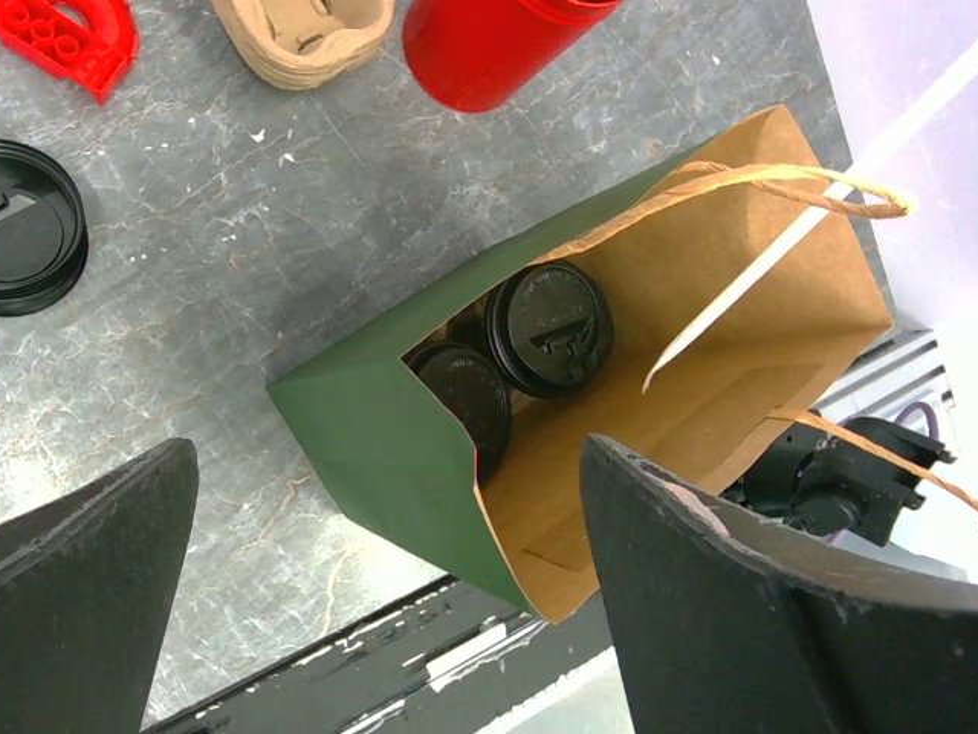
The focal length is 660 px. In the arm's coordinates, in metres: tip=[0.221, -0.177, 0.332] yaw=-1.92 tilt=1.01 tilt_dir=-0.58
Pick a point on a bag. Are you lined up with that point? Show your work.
Bag: at (390, 436)
Spot straight below the gripper: (228, 436)
Offset right in the picture ≈ 0.043 m
Offset up in the picture ≈ 0.002 m
Picture right, in the arm's axes = (cos(yaw), sin(yaw)) = (cos(-1.92), sin(-1.92)) = (-0.342, -0.940)
Picture up, in the arm's axes = (-sin(yaw), cos(yaw)) = (0.940, -0.342)
Move = offset right * picture right + offset up * picture up = 0.043 * (-0.342, -0.940) + 0.002 * (0.940, -0.342) = (-0.013, -0.041) m
Target = tip + move = (0.221, -0.177) + (-0.013, -0.041) = (0.208, -0.218) m
Length of the move = sqrt((-0.013)^2 + (-0.041)^2) = 0.043 m
Lined up (within 0.02 m)? 0.043 >= 0.02, so no
